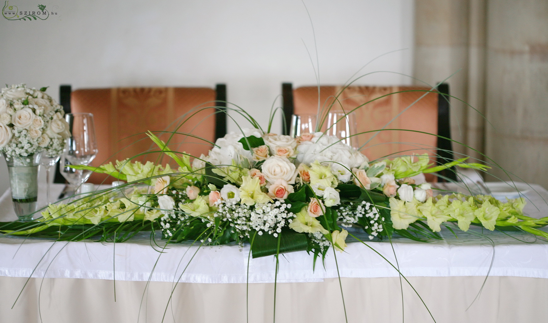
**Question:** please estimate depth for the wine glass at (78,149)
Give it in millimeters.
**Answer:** 1254

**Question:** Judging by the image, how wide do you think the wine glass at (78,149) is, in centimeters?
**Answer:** 7.7

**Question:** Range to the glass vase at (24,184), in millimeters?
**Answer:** 1098

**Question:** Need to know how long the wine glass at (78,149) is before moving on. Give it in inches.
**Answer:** 7.5

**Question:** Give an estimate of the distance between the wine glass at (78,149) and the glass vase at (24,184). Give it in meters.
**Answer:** 0.183

